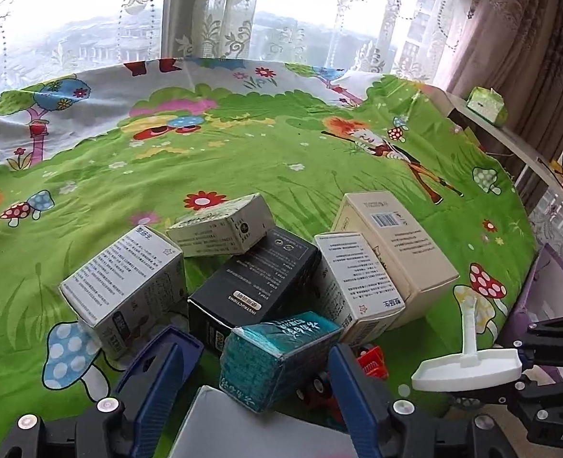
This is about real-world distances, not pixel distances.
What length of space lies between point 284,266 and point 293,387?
0.073 metres

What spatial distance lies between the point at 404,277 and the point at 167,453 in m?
0.173

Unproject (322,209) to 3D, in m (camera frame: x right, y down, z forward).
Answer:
(0.040, -0.019, 0.291)

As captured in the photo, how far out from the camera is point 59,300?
160 millimetres

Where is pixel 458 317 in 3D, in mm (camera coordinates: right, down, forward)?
(163, 74, 226)

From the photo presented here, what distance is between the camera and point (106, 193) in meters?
0.252

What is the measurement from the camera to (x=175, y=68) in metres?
0.474

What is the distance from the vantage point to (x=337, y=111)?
0.558 m

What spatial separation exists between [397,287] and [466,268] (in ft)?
0.536

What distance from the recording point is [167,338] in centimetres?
13.7

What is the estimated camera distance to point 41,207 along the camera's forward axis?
220mm

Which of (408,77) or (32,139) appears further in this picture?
(408,77)

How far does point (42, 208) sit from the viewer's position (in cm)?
22.0

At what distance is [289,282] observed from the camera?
0.537 ft

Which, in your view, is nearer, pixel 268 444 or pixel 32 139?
pixel 268 444

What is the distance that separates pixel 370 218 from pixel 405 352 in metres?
0.101

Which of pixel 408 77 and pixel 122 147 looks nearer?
pixel 122 147

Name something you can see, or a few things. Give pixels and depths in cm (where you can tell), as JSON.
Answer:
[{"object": "white box", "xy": [356, 288], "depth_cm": 17.2}, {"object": "teal box", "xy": [279, 360], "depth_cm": 10.4}, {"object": "beige box", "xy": [399, 250], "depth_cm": 19.0}, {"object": "black box", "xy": [255, 283], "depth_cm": 15.8}, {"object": "green tissue pack", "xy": [485, 103]}]
